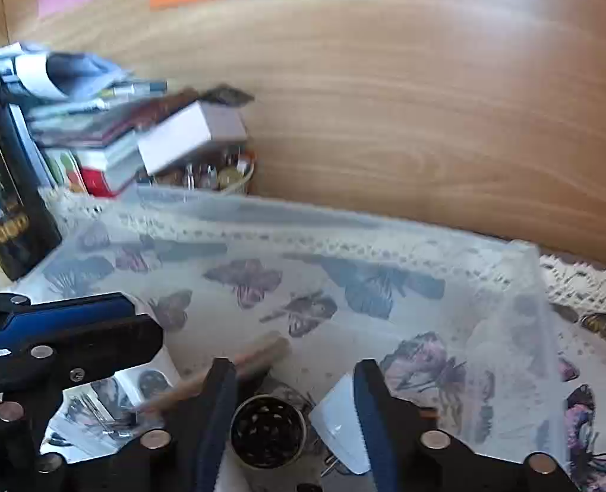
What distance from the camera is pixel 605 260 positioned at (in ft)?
0.93

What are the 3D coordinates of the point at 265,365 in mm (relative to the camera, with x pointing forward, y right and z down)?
(198, -21, 67)

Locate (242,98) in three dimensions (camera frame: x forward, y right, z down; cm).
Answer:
(31.8, -5.5, -13.7)

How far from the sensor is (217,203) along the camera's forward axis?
0.24 m

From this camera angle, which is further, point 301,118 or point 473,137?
point 301,118

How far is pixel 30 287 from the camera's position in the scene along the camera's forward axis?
0.820 ft

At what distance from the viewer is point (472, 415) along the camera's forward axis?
0.17 m

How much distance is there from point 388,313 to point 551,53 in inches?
9.73

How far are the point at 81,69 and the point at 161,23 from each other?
0.293 ft

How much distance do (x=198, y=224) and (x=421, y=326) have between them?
0.18 m

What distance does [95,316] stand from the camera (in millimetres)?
121

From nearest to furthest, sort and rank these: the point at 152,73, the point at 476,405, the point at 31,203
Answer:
the point at 476,405 < the point at 31,203 < the point at 152,73

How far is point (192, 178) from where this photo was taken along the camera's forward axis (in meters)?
0.30

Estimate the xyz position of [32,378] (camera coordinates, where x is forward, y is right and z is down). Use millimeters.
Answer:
(72, -71, 33)

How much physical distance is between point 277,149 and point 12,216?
0.26 metres

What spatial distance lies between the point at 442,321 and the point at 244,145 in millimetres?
239

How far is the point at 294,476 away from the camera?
0.15m

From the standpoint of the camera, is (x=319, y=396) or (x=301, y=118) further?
(x=301, y=118)

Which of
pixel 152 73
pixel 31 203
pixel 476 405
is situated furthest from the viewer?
pixel 152 73

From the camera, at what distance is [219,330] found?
224 millimetres

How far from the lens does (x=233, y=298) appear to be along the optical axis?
0.811ft

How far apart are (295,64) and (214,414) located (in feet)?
0.95

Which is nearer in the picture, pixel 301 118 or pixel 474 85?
pixel 474 85
